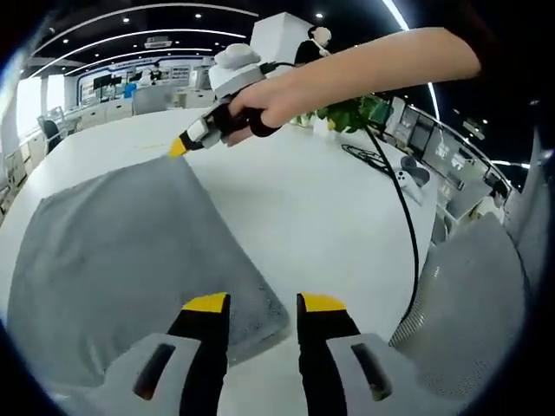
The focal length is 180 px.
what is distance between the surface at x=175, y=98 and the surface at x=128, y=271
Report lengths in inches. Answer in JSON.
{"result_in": 103.3}

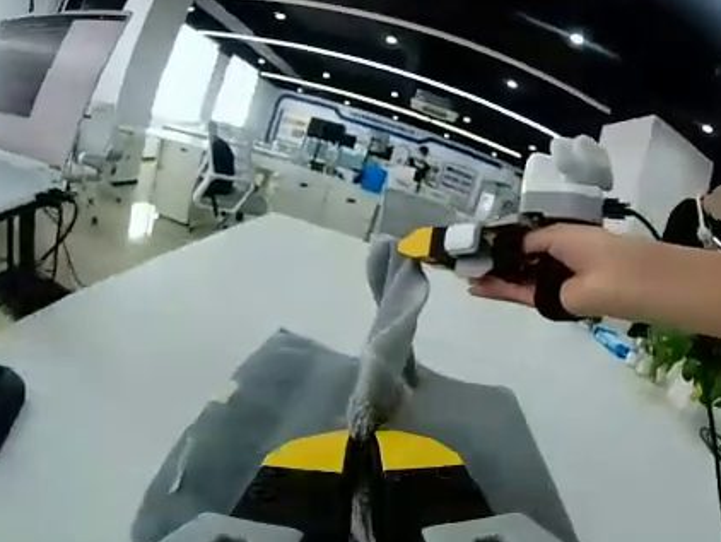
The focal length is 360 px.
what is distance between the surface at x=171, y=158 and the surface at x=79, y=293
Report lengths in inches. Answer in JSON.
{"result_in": 125.3}

